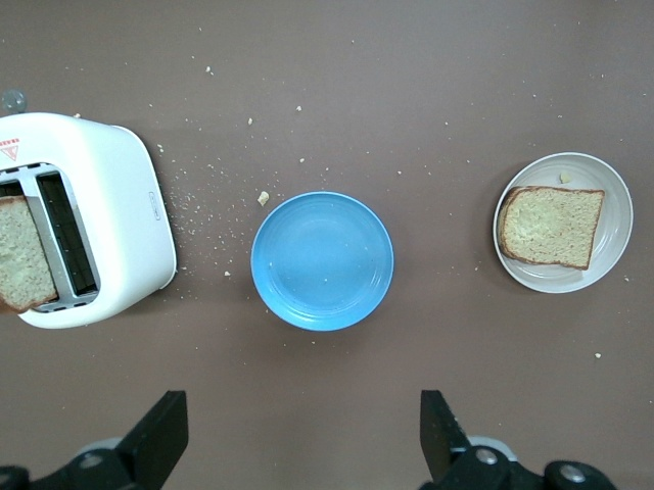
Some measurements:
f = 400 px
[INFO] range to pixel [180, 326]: 58.5 centimetres
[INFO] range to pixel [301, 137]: 54.3 centimetres
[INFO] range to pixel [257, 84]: 53.0 centimetres
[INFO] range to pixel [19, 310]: 36.7 centimetres
